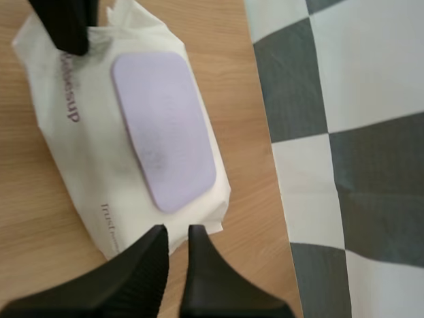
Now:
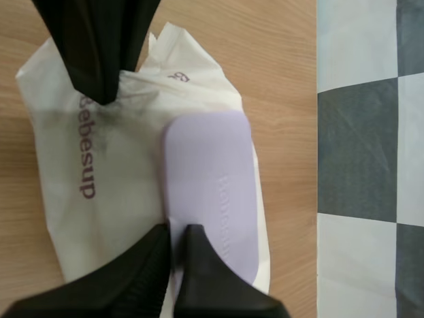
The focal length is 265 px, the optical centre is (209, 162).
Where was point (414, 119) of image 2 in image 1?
[326, 47]
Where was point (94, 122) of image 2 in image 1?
[71, 69]
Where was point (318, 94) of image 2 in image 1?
[254, 45]
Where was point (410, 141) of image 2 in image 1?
[326, 66]
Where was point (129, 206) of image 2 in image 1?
[106, 120]
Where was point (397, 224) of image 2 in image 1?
[329, 134]
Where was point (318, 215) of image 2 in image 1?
[272, 145]
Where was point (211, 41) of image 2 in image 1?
[149, 10]
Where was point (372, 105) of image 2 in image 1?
[295, 44]
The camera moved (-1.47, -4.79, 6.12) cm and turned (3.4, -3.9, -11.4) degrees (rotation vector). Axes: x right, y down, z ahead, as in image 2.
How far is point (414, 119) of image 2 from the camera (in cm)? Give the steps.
Same point in image 1: (326, 47)
Lens distortion: small
Corrected for the turn = (326, 47) rotated by (-3.4, 3.9, 11.4) degrees = (365, 89)
Parallax in x = 365 - 414 = -49 px
Pixels from centre = 365 - 209 = 156 px
Depth = (focal length · move right - pixels from centre · move ahead) / parallax = (265 · (-1.47) - 156 · 6.12) / (-49) = (-389.55 - 954.72) / (-49) = -1344.27 / (-49) = 27.4 cm
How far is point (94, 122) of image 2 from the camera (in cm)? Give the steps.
Same point in image 1: (71, 69)
Lens distortion: small
Corrected for the turn = (71, 69) rotated by (-3.4, 3.9, 11.4) degrees = (114, 66)
Parallax in y = 66 - 122 = -56 px
Pixels from centre = 66 - 162 = -96 px
Depth = (focal length · move down - pixels from centre · move ahead) / parallax = (265 · (-4.79) - (-96) · 6.12) / (-56) = (-1269.35 - (-587.52)) / (-56) = -681.83 / (-56) = 12.2 cm
